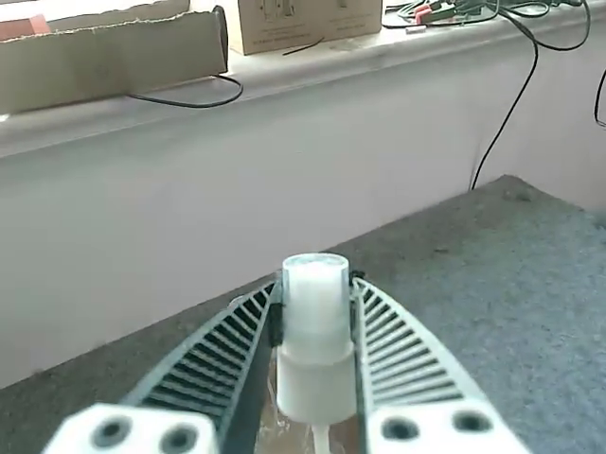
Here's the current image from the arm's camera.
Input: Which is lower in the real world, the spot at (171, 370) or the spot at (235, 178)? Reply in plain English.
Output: Of the spot at (171, 370) and the spot at (235, 178), the spot at (235, 178) is lower.
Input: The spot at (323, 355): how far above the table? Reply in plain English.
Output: Relative to the table, the height of the spot at (323, 355) is 25.5 cm.
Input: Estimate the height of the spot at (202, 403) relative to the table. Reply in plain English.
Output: Measured up from the table, the spot at (202, 403) is at 28.1 cm.
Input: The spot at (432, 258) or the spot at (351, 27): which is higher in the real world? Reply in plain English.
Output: Of the spot at (432, 258) and the spot at (351, 27), the spot at (351, 27) is higher.
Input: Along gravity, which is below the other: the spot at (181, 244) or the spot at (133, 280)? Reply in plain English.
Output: The one that's lower is the spot at (133, 280).
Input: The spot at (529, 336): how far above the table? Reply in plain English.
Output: Relative to the table, the height of the spot at (529, 336) is 0.0 cm.
